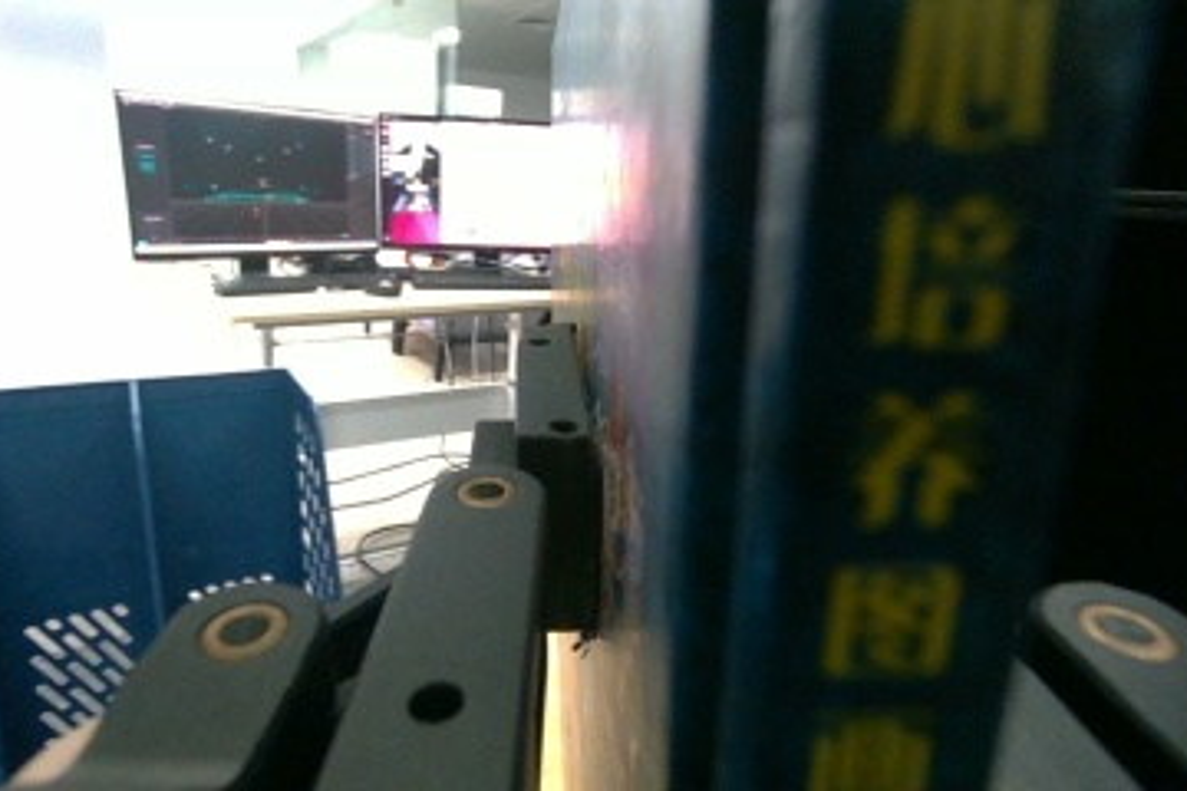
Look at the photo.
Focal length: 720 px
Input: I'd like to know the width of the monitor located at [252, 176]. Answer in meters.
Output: Width-wise, the monitor located at [252, 176] comes in at 0.36 m.
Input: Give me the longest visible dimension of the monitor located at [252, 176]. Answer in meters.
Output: The length of the monitor located at [252, 176] is about 0.61 m.
